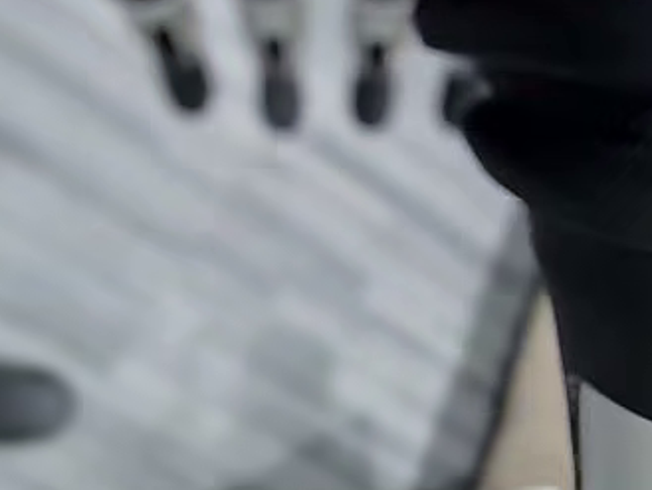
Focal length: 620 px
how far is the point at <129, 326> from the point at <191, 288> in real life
Just about 6.0 centimetres.

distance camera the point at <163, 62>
That's 14.2 centimetres.

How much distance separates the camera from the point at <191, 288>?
56.0 centimetres or so.

